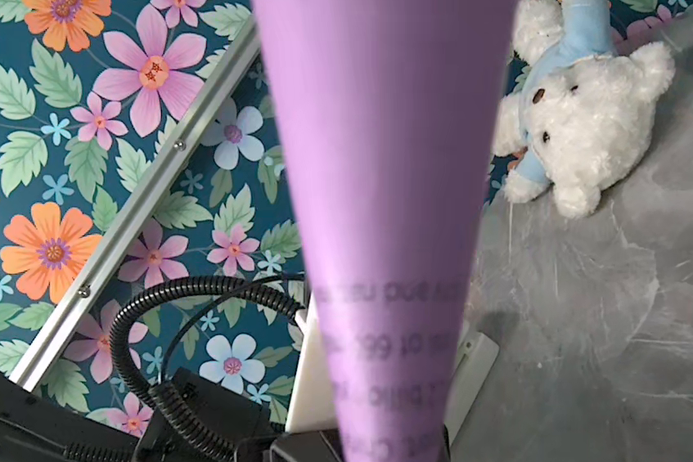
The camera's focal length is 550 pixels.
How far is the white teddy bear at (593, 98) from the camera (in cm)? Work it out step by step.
Actual span ≈ 12.0 cm
Endpoints: (522, 86), (655, 110)
Span in pixels = √((655 − 522)² + (110 − 86)²) = 135 px
Distance = focal length × actual span / span in pixels = 550 × 12.0 / 135 = 48.9 cm
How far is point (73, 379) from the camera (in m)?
0.722
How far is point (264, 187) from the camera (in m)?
0.762
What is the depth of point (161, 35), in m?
0.684
